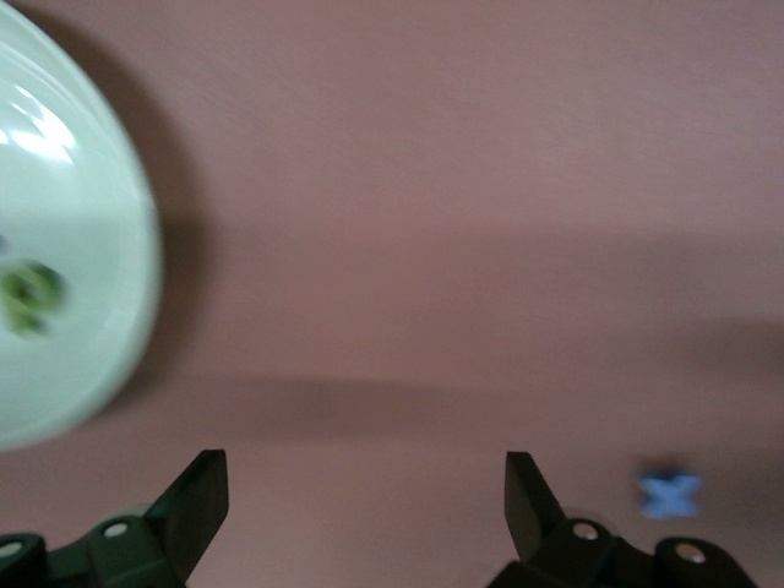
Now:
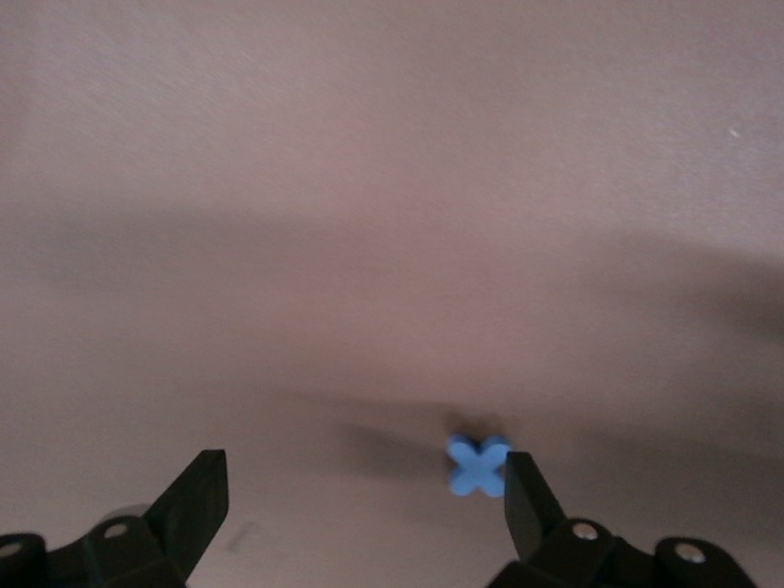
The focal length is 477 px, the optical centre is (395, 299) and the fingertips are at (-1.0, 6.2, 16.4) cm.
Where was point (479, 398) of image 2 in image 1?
[667, 442]
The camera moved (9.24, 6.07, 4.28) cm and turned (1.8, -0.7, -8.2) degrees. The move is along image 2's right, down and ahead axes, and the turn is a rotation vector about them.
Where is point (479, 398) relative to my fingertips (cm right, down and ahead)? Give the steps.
In image 1: (667, 442)
Lens distortion: small
With the camera's turn undone = (667, 442) rotated by (-1.8, 0.7, 8.2) degrees = (653, 498)
Parallax in x = 653 - 479 = 174 px
Pixels from centre = 653 - 395 = 258 px
Depth = (focal length × move right - pixels from centre × move ahead) / parallax = (477 × 9.24 - 258 × 4.28) / 174 = (4407.48 - 1104.24) / 174 = 3303.24 / 174 = 19.0 cm
Right of the camera = (x - centre x) × depth / focal length = (479 - 395) × 19.0 / 477 = 3.3 cm
Down from the camera = (y - centre y) × depth / focal length = (398 - 299) × 19.0 / 477 = 3.9 cm
Offset = (right, down, depth) - fingertips = (3.3, 3.9, 19.0) - (-1.0, 6.2, 16.4) = (4.3, -2.3, 2.6) cm
If I closed now, would that point be between the fingertips? no
